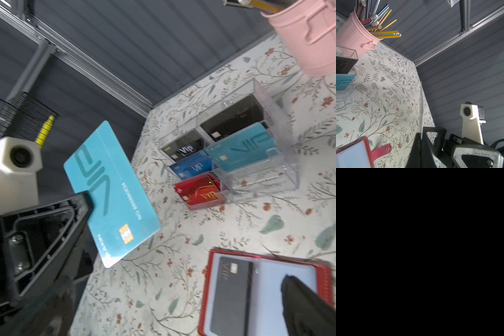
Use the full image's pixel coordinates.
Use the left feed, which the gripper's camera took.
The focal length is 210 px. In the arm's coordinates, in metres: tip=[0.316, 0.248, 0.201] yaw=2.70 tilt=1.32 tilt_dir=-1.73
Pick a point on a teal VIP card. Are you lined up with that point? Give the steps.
Teal VIP card: pixel (113, 193)
Going straight down, the gripper lands at: (331, 328)
Error right in the picture ≈ -0.042 m
Error up in the picture ≈ 0.062 m
Picture right, in the arm's axes = (cos(yaw), sin(yaw)) = (cos(2.70), sin(2.70)) = (-0.904, 0.427)
Picture up, in the arm's axes = (-sin(yaw), cos(yaw)) = (-0.427, -0.904)
Move = error right × picture right + error up × picture up = -0.042 × (-0.904, 0.427) + 0.062 × (-0.427, -0.904) = (0.011, -0.074) m
Goal = tip + move = (0.316, 0.248) + (0.011, -0.074) = (0.327, 0.174) m
Distance to move = √(0.011² + (-0.074)²) = 0.075 m
Lined up (within 0.02 m)? 0.075 ≥ 0.02, so no
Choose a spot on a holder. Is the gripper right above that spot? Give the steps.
Holder: pixel (270, 309)
Going straight down, the gripper lands at: (331, 328)
Error right in the picture ≈ -0.049 m
Error up in the picture ≈ 0.019 m
Picture right, in the arm's axes = (cos(yaw), sin(yaw)) = (cos(2.70), sin(2.70)) = (-0.904, 0.427)
Picture up, in the arm's axes = (-sin(yaw), cos(yaw)) = (-0.427, -0.904)
Move = error right × picture right + error up × picture up = -0.049 × (-0.904, 0.427) + 0.019 × (-0.427, -0.904) = (0.036, -0.038) m
Goal = tip + move = (0.316, 0.248) + (0.036, -0.038) = (0.352, 0.210) m
Distance to move = √(0.036² + (-0.038)²) = 0.052 m
Lined up (within 0.02 m)? 0.052 ≥ 0.02, so no
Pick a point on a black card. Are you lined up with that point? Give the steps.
Black card: pixel (231, 300)
Going straight down, the gripper lands at: (331, 328)
Error right in the picture ≈ -0.097 m
Error up in the picture ≈ 0.035 m
Picture right, in the arm's axes = (cos(yaw), sin(yaw)) = (cos(2.70), sin(2.70)) = (-0.904, 0.427)
Picture up, in the arm's axes = (-sin(yaw), cos(yaw)) = (-0.427, -0.904)
Move = error right × picture right + error up × picture up = -0.097 × (-0.904, 0.427) + 0.035 × (-0.427, -0.904) = (0.073, -0.073) m
Goal = tip + move = (0.316, 0.248) + (0.073, -0.073) = (0.389, 0.175) m
Distance to move = √(0.073² + (-0.073)²) = 0.103 m
Lined up (within 0.02 m)? 0.103 ≥ 0.02, so no
